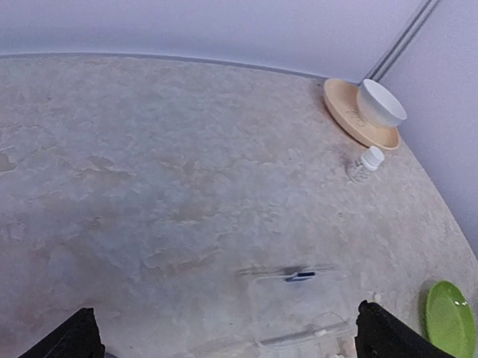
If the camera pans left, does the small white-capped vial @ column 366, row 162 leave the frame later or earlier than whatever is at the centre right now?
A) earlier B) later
A) earlier

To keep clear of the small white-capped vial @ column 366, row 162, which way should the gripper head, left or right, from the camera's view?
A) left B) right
A) left

